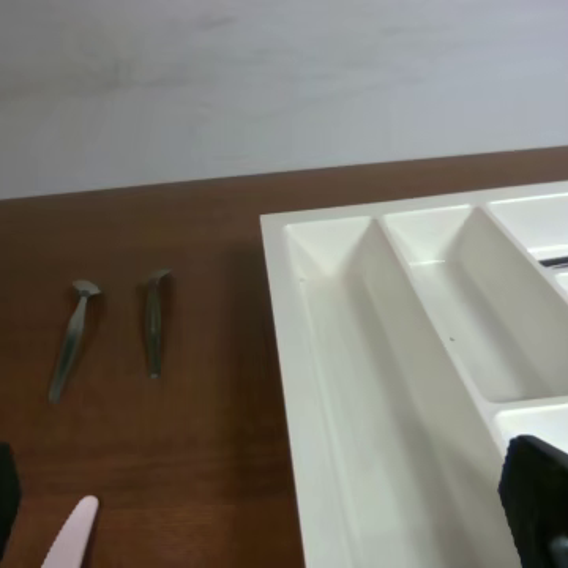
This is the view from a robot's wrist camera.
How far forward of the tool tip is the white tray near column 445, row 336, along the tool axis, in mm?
approx. 178 mm

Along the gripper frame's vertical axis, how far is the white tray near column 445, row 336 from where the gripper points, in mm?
down 82 mm

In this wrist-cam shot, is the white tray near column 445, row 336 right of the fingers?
yep

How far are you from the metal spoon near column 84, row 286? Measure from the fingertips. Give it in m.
approx. 0.38 m

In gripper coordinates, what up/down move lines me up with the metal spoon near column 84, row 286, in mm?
down 121 mm

